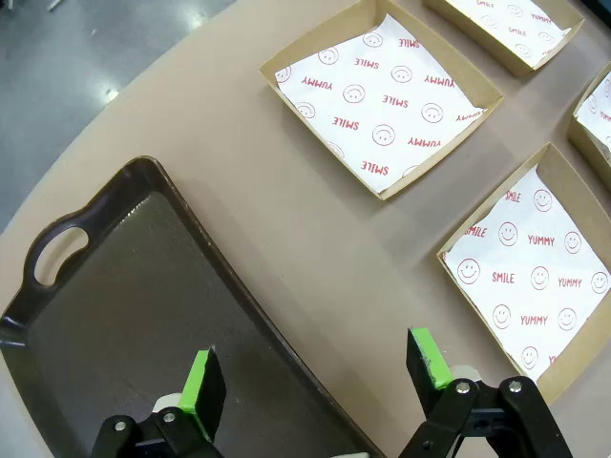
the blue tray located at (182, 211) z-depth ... not in the image
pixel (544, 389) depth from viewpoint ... 0.20 m
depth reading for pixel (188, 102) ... 0.28 m
